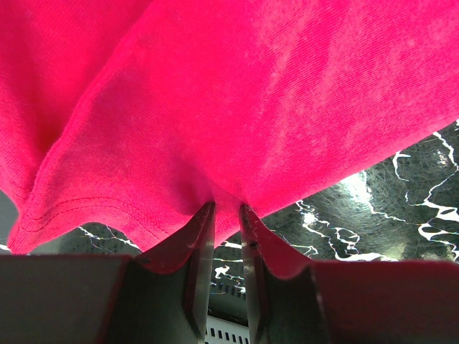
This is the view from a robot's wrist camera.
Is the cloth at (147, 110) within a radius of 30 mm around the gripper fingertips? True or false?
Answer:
false
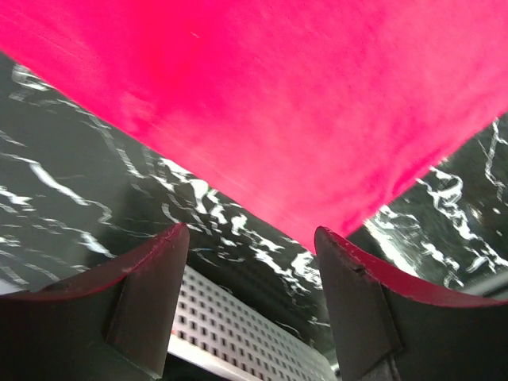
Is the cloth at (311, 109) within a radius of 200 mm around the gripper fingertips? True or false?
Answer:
true
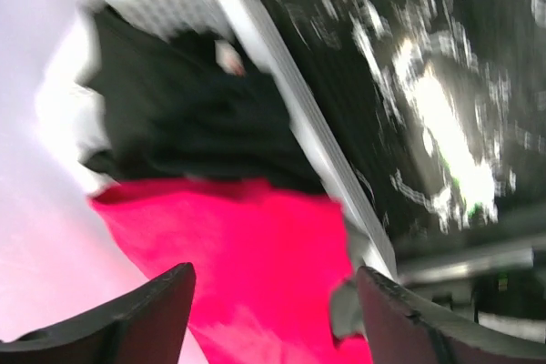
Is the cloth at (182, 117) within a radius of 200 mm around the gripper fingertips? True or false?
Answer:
true
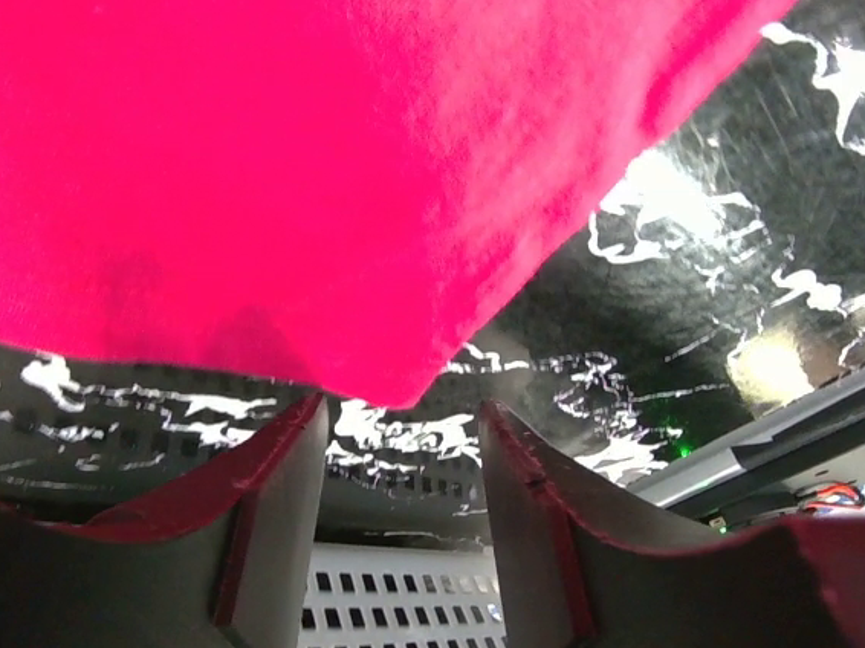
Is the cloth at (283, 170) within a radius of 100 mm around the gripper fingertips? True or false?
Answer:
true
